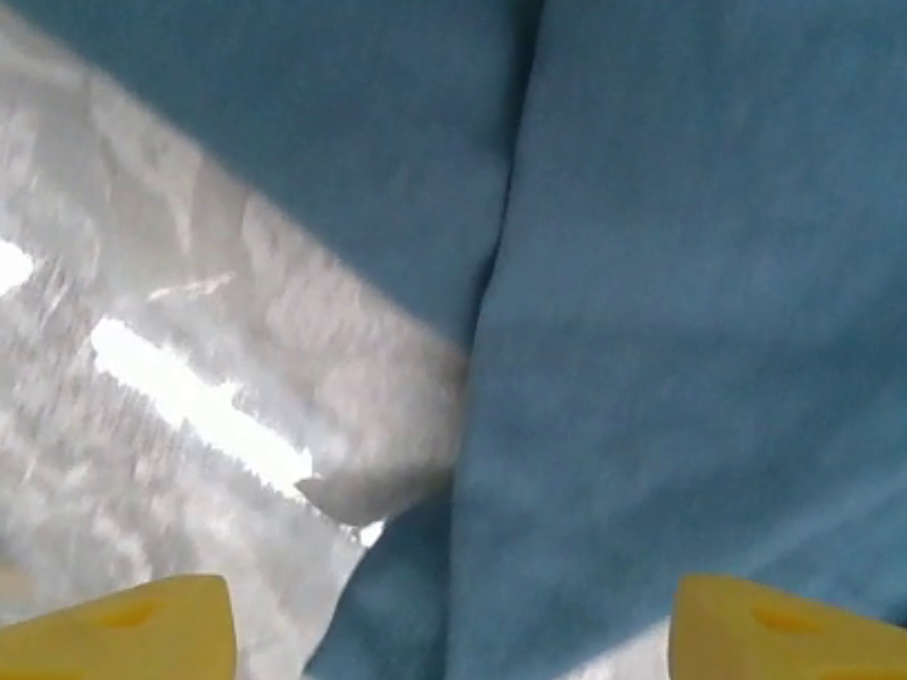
The Euclidean distance from the gripper fingertips to the cloth at (707, 83) is 9.1 cm.
